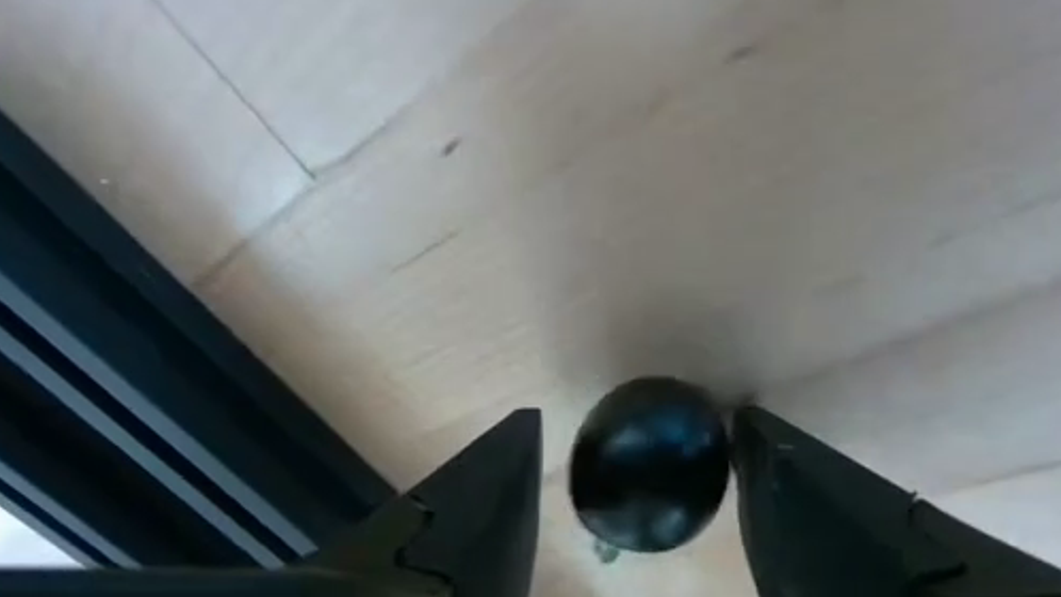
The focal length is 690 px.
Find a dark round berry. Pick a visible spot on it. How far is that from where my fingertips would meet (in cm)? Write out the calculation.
Where the fingertips would meet: at (643, 443), depth ≈ 11.0 cm
Dark round berry: at (648, 468), depth ≈ 8.9 cm
Forward = object depth − fingertip depth = 8.9 − 11.0 = -2.1 cm
Right of the fingertips ≈ -0.1 cm
Down from the fingertips ≈ 0.0 cm
Total distance = √(forward² + right² + down²) = √((-2.1)² + (-0.1)² + 0.0²) = 2.1 cm
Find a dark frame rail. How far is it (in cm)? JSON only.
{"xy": [86, 361], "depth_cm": 10.6}
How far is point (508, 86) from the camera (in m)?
0.079
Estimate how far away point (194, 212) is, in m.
0.102
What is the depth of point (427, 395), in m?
0.112
